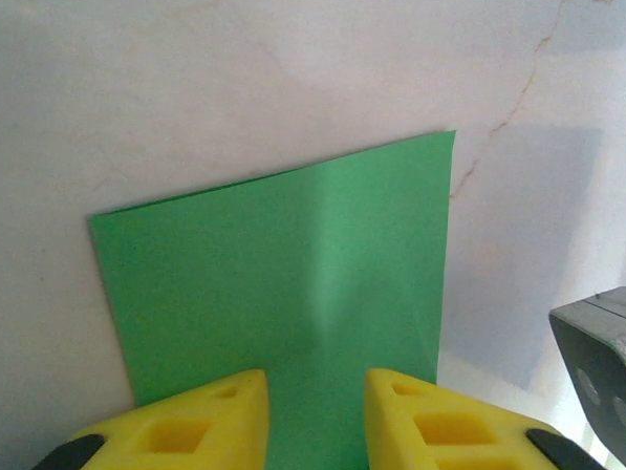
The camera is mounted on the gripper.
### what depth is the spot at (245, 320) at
8.5 centimeters

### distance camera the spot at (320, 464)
11.5 centimeters

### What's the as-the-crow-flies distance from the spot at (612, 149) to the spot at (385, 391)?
22.4 centimeters

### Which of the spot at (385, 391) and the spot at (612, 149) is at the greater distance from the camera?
the spot at (612, 149)

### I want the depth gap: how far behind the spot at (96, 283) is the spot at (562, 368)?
20.8 centimeters

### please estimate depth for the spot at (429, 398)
7.5 centimeters

